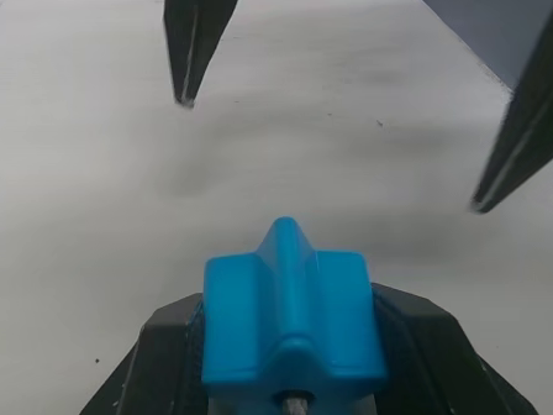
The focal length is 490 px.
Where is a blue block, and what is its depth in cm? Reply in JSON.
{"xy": [293, 336], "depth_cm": 7.2}
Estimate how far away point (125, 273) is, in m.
0.12
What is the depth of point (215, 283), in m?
0.09
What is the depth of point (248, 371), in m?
0.08
